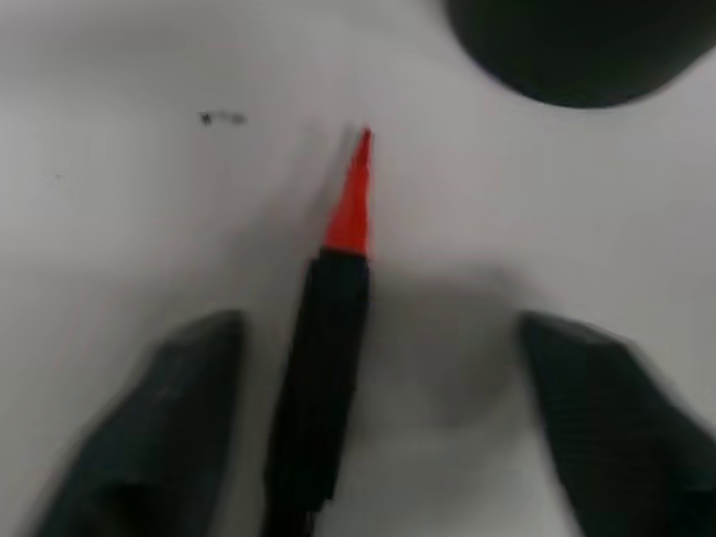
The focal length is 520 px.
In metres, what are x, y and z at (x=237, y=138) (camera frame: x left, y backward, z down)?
(0.025, -0.107, -0.027)

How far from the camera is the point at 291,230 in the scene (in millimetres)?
104

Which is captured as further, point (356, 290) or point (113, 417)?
point (356, 290)

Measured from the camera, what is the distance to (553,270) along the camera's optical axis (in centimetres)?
10.5

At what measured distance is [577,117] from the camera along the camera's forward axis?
117mm

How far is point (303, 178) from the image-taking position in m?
0.11

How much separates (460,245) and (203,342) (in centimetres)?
5.3

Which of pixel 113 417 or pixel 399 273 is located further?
pixel 399 273

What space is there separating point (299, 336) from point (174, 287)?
0.088ft

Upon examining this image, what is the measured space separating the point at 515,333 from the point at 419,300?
20 millimetres

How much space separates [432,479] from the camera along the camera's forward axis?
0.302ft

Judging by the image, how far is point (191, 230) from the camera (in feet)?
0.33

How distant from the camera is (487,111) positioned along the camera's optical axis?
115 mm

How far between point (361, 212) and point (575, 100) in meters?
0.06

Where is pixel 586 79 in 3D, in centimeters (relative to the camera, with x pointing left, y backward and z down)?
(-4.9, -11.6, -4.1)

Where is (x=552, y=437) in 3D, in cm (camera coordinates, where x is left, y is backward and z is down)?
(-3.2, -8.6, 2.8)

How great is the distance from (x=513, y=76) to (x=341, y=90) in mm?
40

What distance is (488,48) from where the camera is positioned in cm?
11.9

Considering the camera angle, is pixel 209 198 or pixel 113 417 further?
pixel 209 198

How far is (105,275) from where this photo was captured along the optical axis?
9.8cm

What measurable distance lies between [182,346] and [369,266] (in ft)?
0.12
